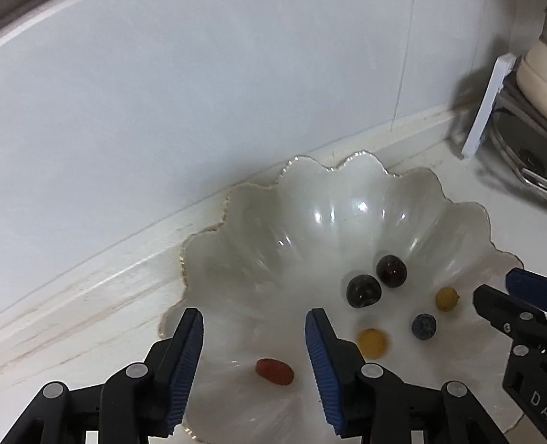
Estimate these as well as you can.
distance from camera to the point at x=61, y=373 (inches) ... 8.1
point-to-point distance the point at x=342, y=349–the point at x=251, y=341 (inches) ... 5.9
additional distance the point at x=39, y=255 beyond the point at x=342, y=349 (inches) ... 3.7
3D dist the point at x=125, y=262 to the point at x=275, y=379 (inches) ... 6.3
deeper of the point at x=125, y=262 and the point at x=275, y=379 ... point at x=125, y=262
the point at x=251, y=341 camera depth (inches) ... 8.6
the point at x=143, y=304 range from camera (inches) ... 10.0
